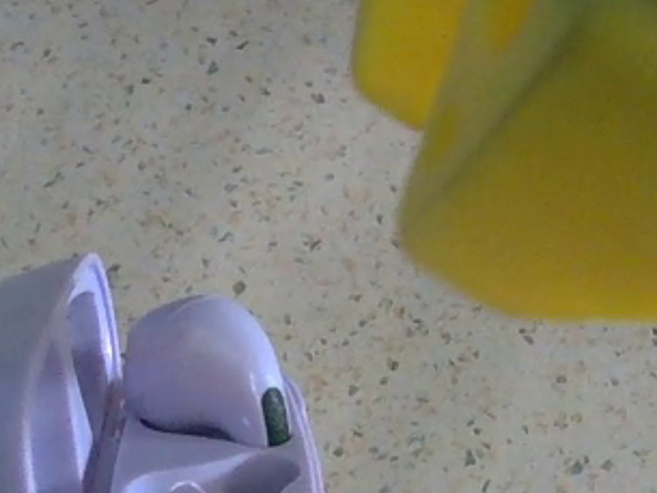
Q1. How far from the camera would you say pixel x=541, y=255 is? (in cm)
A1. 6.8 cm

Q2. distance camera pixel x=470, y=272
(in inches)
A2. 2.9 in

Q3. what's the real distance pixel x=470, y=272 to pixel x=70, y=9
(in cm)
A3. 22.7 cm

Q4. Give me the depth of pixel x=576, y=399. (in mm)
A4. 225 mm

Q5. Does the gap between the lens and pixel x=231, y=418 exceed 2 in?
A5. yes

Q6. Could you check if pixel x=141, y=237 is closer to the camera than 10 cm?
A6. no

